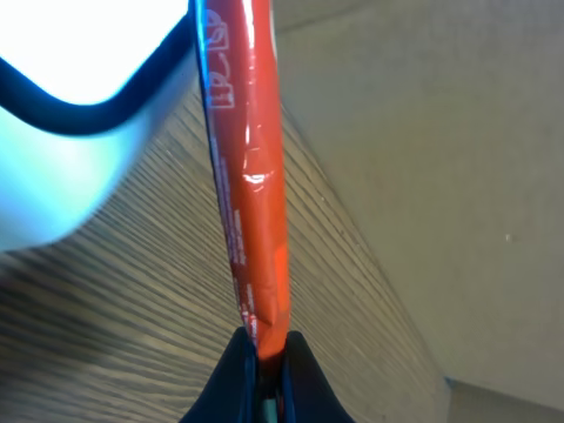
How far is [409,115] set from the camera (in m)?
0.213

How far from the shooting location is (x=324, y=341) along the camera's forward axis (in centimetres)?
27.9

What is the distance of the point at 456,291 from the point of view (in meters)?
0.368

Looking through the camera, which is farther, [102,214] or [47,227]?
[102,214]

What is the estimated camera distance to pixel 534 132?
193 mm

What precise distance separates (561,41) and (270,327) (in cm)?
16.5

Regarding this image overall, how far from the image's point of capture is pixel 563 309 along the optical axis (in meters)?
0.325

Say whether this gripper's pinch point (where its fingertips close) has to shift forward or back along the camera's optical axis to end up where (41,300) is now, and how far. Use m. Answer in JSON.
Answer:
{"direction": "forward", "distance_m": 0.030}

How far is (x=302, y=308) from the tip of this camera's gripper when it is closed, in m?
0.161

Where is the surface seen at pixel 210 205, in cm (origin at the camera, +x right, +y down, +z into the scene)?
(-3.5, -0.3, 18.5)

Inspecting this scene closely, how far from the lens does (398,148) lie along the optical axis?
0.779 ft

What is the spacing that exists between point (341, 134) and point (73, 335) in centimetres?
18.4

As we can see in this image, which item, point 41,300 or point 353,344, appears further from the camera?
point 353,344

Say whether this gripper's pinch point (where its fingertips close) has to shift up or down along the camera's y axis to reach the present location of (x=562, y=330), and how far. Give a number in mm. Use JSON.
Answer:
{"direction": "down", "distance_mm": 77}

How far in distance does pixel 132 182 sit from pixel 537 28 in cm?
17.3

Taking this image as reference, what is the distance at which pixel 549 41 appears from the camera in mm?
155

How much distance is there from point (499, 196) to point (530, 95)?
0.080 metres

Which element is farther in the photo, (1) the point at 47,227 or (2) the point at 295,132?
(2) the point at 295,132

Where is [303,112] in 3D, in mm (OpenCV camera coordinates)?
(14, -63, 241)

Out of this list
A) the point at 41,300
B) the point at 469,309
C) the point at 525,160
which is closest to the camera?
the point at 41,300

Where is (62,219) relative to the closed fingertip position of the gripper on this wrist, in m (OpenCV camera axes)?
(-0.047, -0.033, -0.011)

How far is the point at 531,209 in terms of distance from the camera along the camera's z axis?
239 millimetres

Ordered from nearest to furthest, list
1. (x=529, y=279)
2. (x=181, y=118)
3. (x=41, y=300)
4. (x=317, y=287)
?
(x=41, y=300) → (x=181, y=118) → (x=317, y=287) → (x=529, y=279)

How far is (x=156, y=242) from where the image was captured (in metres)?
0.161

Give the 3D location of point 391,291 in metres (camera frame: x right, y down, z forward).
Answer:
(0.111, 0.082, 0.390)

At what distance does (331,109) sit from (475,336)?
1.162ft

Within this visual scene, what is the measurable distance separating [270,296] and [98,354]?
0.326 feet
